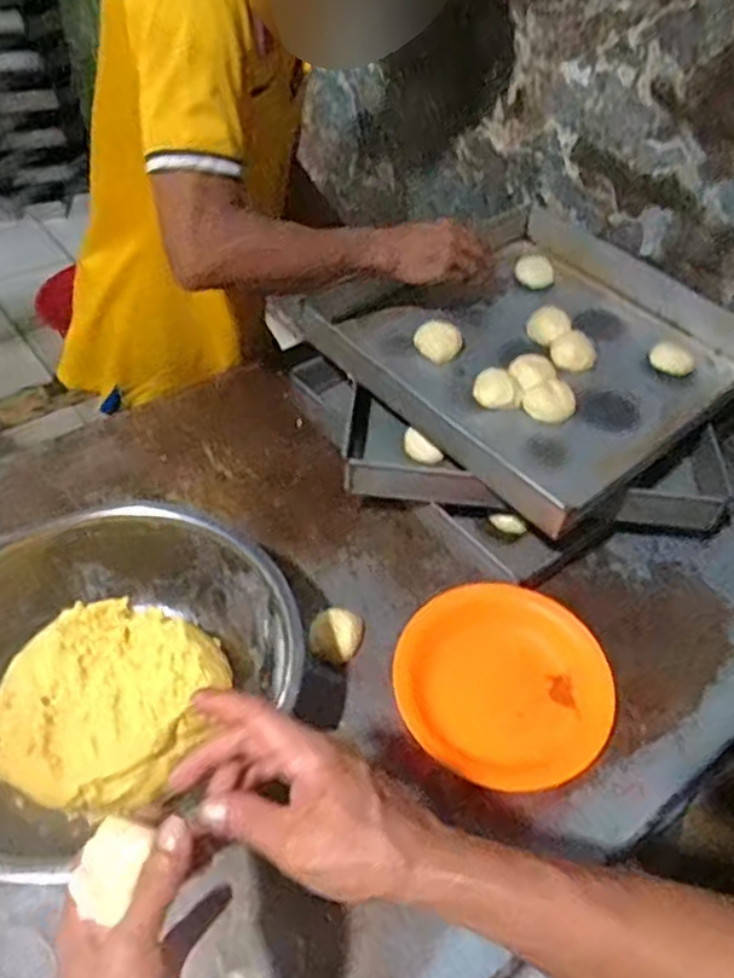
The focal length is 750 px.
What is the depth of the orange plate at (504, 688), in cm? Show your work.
Edges: (392, 687), (616, 687)
Physical size ~ 23.6 cm
Size in the image = 616 - 392 = 224 px
Distance from the camera = focal length * physical size / size in the image = 750 * 23.6 / 224 = 79.0 cm
